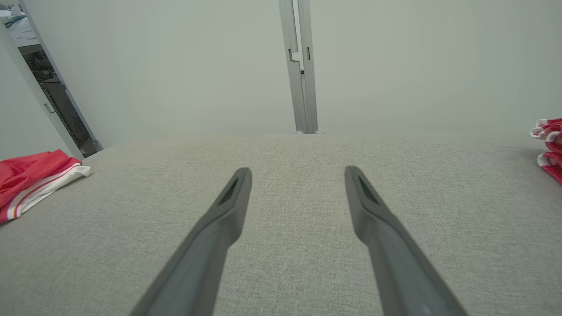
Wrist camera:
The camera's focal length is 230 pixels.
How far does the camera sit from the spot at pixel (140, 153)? That's 50.9 cm.
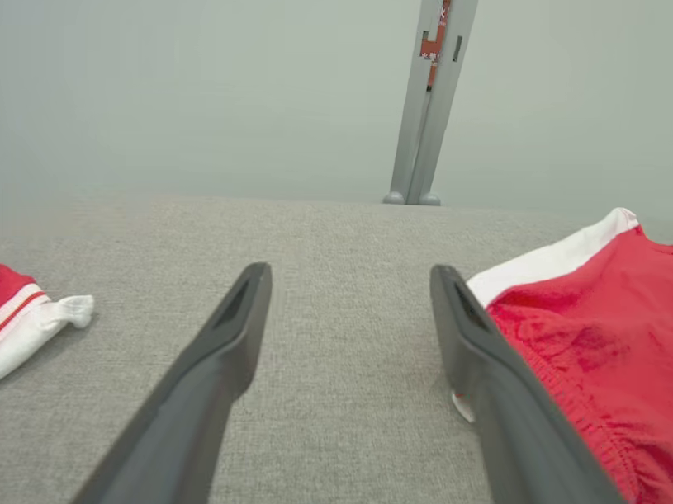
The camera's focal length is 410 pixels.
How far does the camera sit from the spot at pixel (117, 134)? That's 63.2 cm.
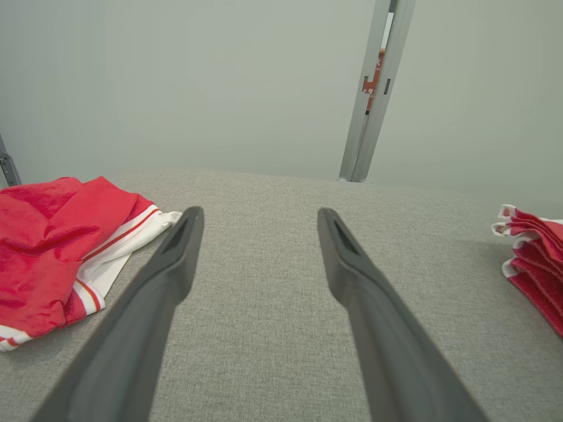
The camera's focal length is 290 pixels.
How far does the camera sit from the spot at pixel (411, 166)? That's 79.2 cm.
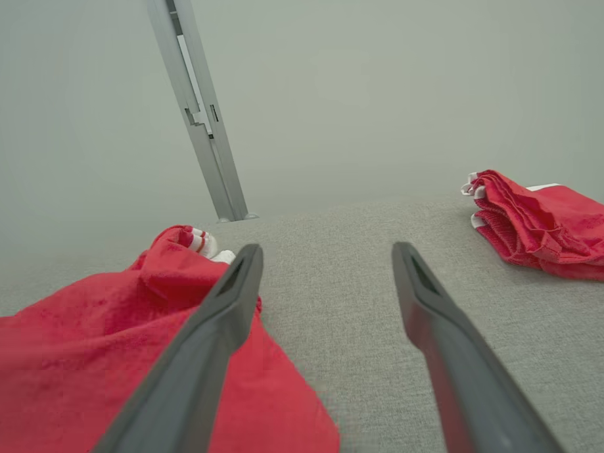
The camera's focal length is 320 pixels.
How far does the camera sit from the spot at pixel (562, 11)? That's 59.9 cm.
